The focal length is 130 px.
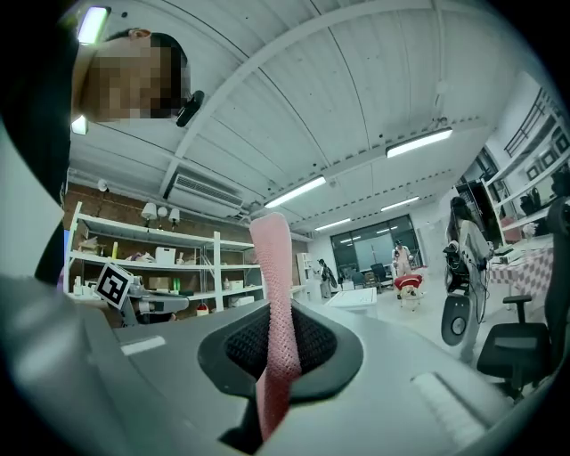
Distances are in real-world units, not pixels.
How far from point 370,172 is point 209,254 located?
12.223 feet

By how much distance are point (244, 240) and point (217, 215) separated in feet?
3.25

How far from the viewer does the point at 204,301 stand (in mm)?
2068

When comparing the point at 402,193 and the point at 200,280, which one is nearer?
the point at 200,280

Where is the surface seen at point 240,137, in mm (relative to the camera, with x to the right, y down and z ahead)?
(-563, -1205, 1489)

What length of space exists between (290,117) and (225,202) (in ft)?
5.83

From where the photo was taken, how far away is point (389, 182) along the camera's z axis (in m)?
2.71

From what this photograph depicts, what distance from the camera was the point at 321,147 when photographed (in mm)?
1791

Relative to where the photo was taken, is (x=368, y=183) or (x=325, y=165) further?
(x=368, y=183)

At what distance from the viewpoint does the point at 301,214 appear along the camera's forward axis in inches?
161.02

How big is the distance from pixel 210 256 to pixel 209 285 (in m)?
0.59

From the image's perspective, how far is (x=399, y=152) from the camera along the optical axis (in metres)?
1.39

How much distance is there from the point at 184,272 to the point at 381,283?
5741 millimetres

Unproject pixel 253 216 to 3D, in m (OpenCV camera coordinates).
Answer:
(-0.893, -0.402, 3.777)

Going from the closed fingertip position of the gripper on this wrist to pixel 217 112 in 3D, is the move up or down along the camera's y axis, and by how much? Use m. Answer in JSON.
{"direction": "up", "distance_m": 1.360}

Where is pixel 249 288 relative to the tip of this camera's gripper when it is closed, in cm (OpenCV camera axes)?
(-63.1, 99.7, 221.6)

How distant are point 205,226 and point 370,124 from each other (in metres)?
3.40

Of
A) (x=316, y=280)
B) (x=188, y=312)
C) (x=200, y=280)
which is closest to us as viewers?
(x=188, y=312)

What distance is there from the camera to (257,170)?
6.959ft

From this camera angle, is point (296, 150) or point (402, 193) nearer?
point (296, 150)

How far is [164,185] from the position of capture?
171.0 centimetres

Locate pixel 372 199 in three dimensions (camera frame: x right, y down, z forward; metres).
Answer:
(2.505, -0.883, 3.384)

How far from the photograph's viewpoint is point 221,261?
268.0 cm

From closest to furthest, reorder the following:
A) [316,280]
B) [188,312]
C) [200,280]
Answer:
[188,312]
[200,280]
[316,280]

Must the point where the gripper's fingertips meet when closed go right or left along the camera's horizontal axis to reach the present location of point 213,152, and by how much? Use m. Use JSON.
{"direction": "left", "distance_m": 1.000}

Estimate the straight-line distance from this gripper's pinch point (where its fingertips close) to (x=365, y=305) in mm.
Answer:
1535

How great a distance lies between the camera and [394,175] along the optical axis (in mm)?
2451
